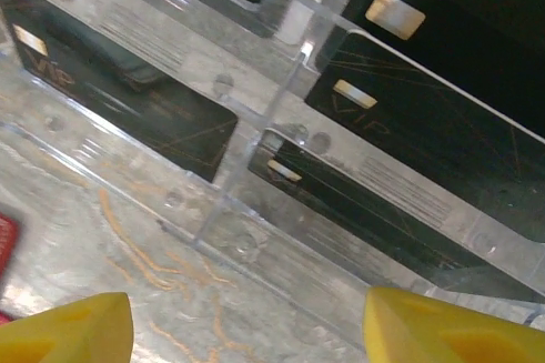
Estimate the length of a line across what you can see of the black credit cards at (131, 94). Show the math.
Physical span ~ 8.3 cm
Edges: (5, 18), (225, 150)
Span in pixels = sqrt((225 - 5)**2 + (150 - 18)**2) = 257 px
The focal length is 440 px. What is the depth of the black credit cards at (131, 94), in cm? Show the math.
Depth = focal length * physical span / span in pixels = 440 * 8.3 / 257 = 14.2 cm
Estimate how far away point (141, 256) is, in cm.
18.8
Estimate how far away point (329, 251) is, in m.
0.18
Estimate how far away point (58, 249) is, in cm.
19.0
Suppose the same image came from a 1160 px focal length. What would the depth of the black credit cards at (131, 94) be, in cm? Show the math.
Depth = focal length * physical span / span in pixels = 1160 * 8.3 / 257 = 37.5 cm
